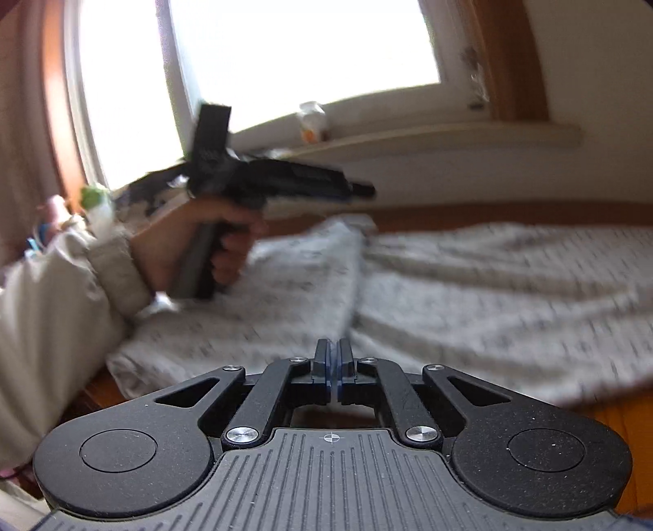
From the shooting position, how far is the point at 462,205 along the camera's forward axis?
409mm

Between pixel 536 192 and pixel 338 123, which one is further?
pixel 338 123

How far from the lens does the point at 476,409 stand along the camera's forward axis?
62mm

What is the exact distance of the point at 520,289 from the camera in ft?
0.679

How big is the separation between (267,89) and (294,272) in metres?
0.484

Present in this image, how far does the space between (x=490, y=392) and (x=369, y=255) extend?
0.781 feet

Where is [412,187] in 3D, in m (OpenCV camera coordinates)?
(0.120, -0.131, 0.440)

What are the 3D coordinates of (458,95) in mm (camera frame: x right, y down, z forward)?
(207, -297, 417)

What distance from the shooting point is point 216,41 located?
1.707 ft

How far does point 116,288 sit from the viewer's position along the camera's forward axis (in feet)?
0.778

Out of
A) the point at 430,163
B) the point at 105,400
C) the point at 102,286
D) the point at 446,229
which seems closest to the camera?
the point at 105,400

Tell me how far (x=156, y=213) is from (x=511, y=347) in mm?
668

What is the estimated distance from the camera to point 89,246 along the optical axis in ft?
0.735

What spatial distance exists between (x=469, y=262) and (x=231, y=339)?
0.210 meters

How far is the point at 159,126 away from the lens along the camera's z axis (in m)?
0.723

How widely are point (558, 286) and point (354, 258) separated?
18.8 cm

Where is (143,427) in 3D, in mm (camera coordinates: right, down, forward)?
(-42, 34, 52)

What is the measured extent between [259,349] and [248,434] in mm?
151

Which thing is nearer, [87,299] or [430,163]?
[87,299]

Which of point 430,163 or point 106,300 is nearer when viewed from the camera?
point 106,300

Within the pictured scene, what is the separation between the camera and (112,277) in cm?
23.4

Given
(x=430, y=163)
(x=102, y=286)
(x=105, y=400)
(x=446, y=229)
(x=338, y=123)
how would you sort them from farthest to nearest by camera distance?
(x=338, y=123) > (x=430, y=163) > (x=446, y=229) > (x=102, y=286) > (x=105, y=400)

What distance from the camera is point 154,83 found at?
652 millimetres
